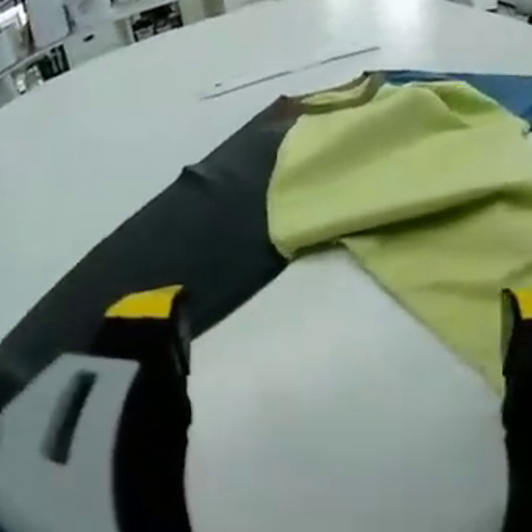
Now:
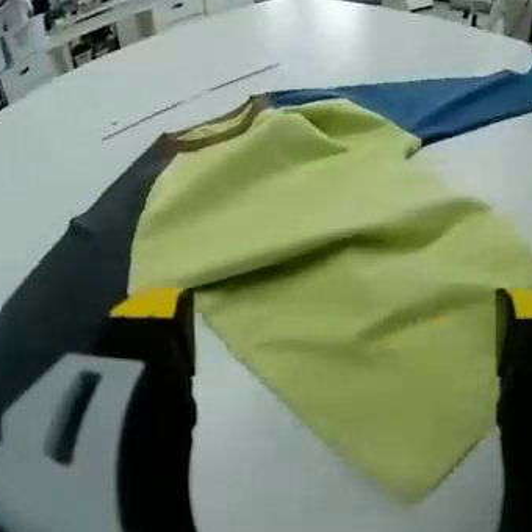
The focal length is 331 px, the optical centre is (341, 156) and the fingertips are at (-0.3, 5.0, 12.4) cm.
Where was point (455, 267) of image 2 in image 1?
out of view
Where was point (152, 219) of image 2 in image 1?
[288, 171]
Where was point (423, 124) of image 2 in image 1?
[530, 112]
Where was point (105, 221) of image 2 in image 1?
[225, 170]
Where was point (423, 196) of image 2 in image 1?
out of view
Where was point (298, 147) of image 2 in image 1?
[430, 118]
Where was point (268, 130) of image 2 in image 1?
[402, 100]
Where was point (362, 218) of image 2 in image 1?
[499, 181]
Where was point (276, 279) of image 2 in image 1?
[427, 228]
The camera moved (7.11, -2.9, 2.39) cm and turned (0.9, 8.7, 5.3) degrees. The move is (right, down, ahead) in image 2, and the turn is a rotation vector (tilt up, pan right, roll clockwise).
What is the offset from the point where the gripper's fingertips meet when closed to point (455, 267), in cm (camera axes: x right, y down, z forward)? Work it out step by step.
Match in image 1: out of view, so can't triangulate
Depth ≈ 19.4 cm
Right of the camera ≈ 7.3 cm
Down from the camera ≈ 7.1 cm
From the fingertips = (right, down, depth) - fingertips = (7.3, 7.1, 19.4) - (-0.3, 5.0, 12.4) = (7.6, 2.1, 7.0) cm
Between the fingers? no
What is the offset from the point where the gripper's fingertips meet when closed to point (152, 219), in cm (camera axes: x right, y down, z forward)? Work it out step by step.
Match in image 1: (288, 171)
Lens distortion: too large to triangulate
Depth ≈ 23.1 cm
Right of the camera ≈ -15.2 cm
Down from the camera ≈ 5.1 cm
From the fingertips = (right, down, depth) - fingertips = (-15.2, 5.1, 23.1) - (-0.3, 5.0, 12.4) = (-14.9, 0.1, 10.7) cm
Between the fingers? no
